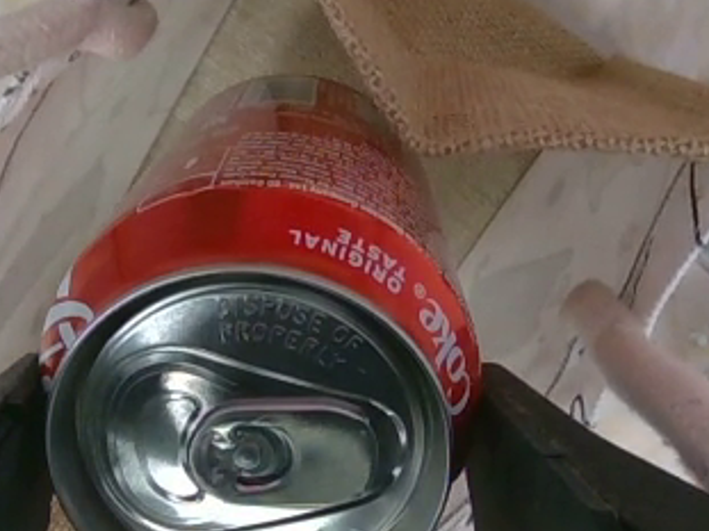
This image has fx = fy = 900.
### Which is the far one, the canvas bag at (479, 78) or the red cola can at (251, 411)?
The canvas bag, by depth.

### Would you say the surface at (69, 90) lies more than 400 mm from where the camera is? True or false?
false

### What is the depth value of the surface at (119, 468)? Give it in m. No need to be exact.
It's about 0.12 m away.

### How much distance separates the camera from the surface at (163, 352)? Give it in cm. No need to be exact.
11 cm, roughly.

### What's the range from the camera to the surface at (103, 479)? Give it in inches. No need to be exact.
5 in, roughly.

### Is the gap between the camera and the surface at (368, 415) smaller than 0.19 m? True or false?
true

